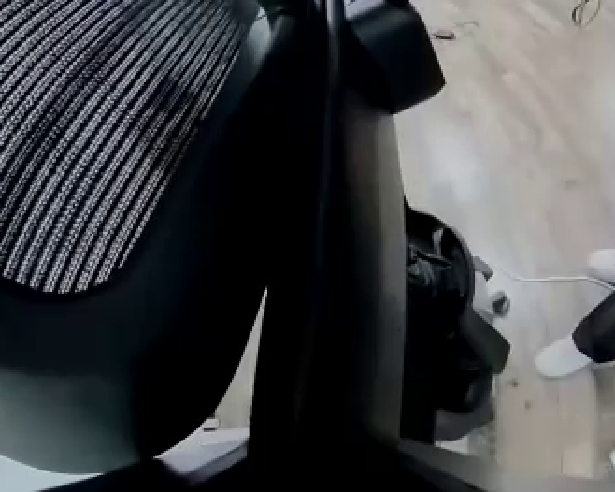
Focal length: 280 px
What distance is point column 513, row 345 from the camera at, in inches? Close to 30.9 in.
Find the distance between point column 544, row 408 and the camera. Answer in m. Depth: 0.636 m.
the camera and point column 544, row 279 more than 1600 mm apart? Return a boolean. false
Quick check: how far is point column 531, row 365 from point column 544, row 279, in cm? approx 29.8 cm
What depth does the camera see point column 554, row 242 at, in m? Its depth is about 0.820 m.
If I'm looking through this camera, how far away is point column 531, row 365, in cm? Close to 72.1 cm.
